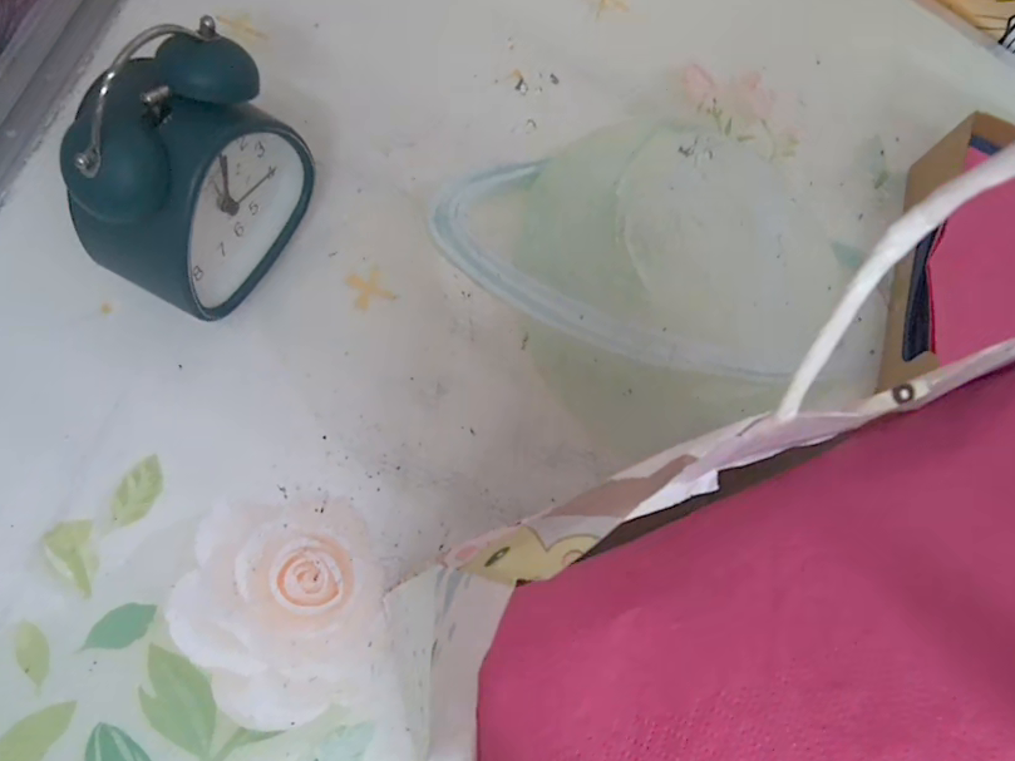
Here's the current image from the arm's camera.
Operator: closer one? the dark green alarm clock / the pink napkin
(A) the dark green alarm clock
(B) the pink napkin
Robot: (B)
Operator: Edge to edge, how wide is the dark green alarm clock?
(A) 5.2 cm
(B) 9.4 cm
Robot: (B)
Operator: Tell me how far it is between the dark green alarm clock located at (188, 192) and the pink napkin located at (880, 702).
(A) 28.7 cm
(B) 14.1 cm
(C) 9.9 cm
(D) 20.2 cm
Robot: (A)
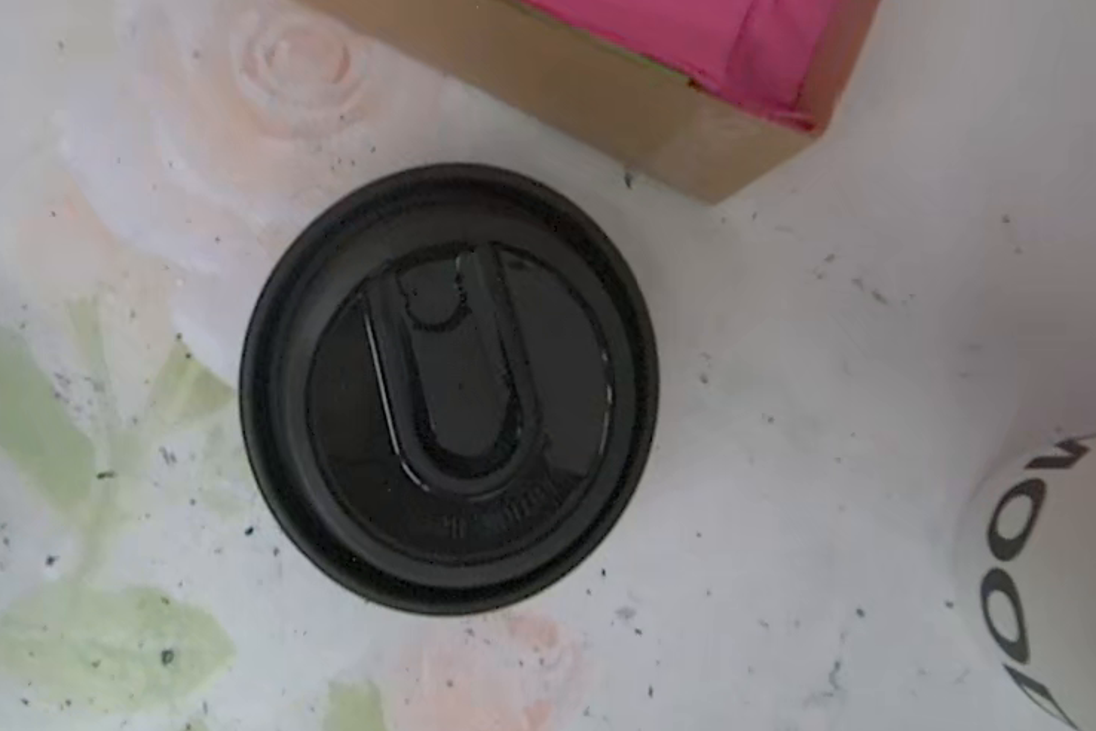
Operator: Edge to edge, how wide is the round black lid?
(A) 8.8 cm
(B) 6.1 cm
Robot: (A)
